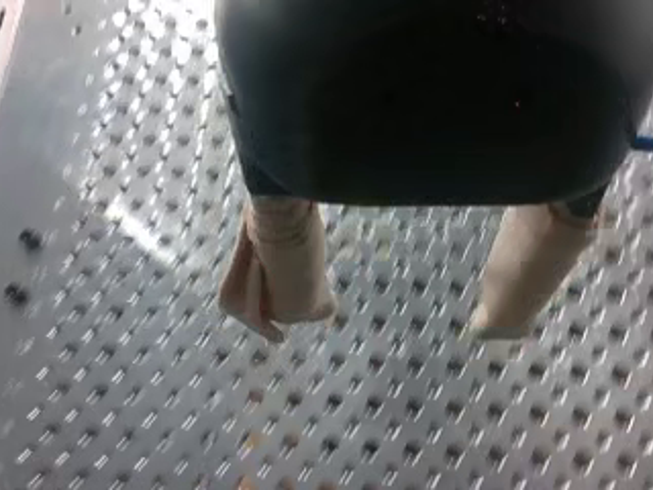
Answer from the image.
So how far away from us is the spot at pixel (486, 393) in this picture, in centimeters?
About 29.9 cm.
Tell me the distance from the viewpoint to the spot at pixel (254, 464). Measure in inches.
About 11.8 in.
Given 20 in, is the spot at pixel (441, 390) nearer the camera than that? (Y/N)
Y.
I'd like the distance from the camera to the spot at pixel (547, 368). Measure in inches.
About 11.8 in.
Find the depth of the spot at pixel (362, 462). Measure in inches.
About 11.6 in.
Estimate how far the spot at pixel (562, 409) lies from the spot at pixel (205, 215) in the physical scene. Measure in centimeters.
About 21.5 cm.
